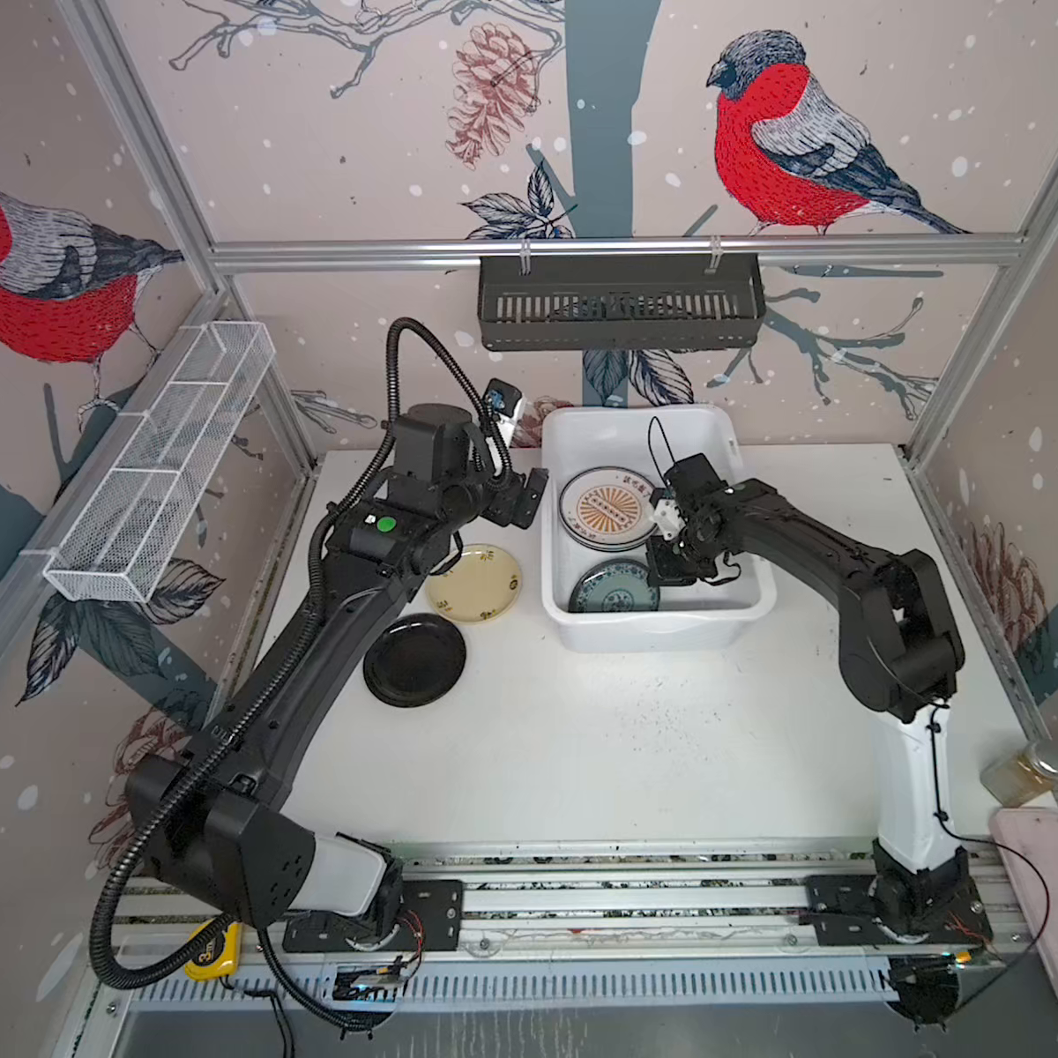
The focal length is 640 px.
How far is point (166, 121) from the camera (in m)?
0.82
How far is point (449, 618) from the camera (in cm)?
99.8
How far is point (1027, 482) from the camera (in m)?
0.94
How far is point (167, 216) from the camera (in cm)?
88.1
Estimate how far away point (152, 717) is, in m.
0.84
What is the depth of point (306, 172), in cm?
89.0
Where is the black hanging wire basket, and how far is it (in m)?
(563, 302), 1.080 m
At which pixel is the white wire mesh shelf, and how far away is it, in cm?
(108, 553), 70.6 cm
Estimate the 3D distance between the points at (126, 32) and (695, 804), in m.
1.18
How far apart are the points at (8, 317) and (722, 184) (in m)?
0.86
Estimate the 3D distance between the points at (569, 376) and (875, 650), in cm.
74.7
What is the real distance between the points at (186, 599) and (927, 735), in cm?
95.6
